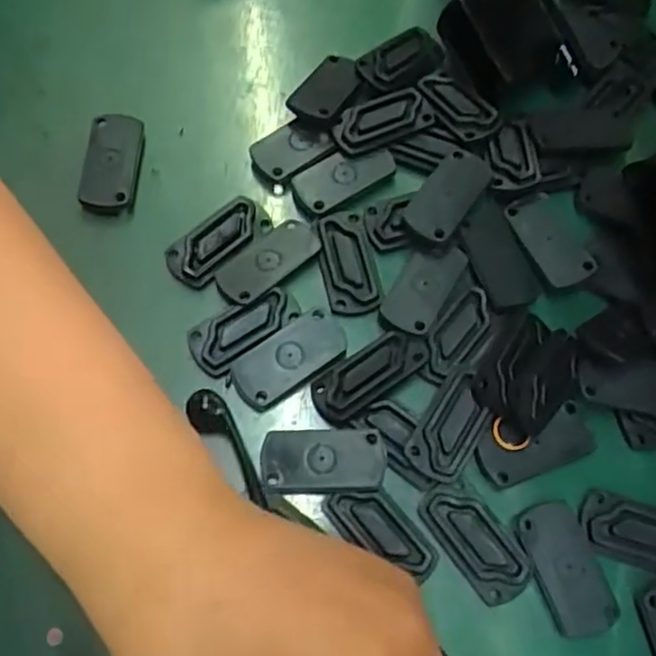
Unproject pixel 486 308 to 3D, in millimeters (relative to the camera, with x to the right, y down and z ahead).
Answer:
(68, -8, 285)

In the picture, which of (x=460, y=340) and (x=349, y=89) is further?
(x=349, y=89)

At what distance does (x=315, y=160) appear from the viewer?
30.5 cm

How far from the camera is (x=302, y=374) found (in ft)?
0.894

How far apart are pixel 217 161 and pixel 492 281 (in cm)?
13.9

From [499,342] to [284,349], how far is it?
8.9 centimetres

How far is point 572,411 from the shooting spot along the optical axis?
10.70 inches

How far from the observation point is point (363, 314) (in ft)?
0.938

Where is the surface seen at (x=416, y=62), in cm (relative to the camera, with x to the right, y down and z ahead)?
(4.2, -12.7, 31.7)

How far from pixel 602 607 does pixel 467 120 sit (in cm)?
21.1

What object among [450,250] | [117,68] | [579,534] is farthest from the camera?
[117,68]

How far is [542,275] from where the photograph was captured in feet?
0.949

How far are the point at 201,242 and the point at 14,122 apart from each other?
0.116 meters

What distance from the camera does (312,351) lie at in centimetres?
27.5

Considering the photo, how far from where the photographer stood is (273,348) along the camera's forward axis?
0.275 m

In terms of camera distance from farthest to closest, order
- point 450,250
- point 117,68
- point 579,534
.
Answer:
point 117,68
point 450,250
point 579,534

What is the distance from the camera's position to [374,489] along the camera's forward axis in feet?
0.840

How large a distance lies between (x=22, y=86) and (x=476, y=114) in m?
0.219

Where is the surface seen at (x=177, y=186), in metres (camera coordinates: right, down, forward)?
(-0.071, -0.066, 0.310)

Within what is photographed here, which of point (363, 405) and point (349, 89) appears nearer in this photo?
point (363, 405)

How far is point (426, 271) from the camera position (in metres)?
0.290

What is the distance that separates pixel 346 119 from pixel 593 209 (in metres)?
0.120
